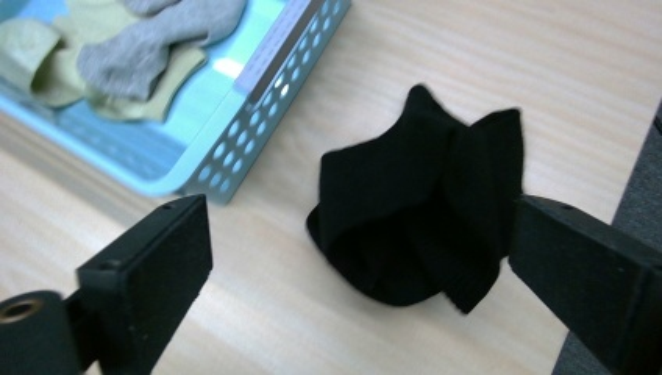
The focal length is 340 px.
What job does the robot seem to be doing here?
It seems to be tidying up socks or similar small pieces of clothing.
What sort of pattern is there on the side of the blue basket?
Rows of round holes
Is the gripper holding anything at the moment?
No, its jaws are open and it doesn't seem to be gripping anything.
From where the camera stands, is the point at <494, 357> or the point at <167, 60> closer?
The point at <494, 357>
